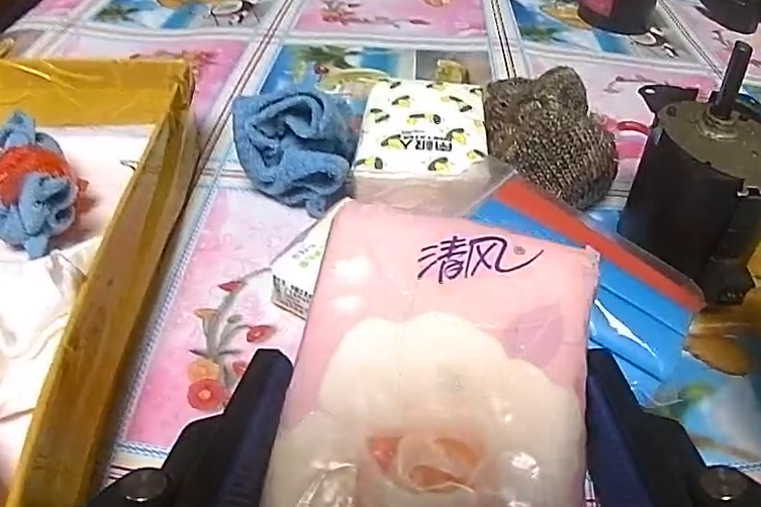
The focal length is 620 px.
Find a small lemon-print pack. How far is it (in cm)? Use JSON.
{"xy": [421, 135], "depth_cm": 25.3}
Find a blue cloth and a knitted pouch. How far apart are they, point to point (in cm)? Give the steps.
Blue cloth: at (295, 146), depth ~ 23.7 cm
Knitted pouch: at (553, 135), depth ~ 23.8 cm
Offset across the image ~ 10.0 cm
Depth offset = 23.8 - 23.7 = 0.1 cm
Distance = sqrt(offset across the image**2 + depth offset**2) = sqrt(10.0**2 + 0.1**2) = 10.0 cm
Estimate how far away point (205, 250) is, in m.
0.229
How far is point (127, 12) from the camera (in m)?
0.398
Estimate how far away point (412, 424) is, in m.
0.098
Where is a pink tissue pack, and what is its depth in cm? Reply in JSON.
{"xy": [438, 417], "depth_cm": 10.0}
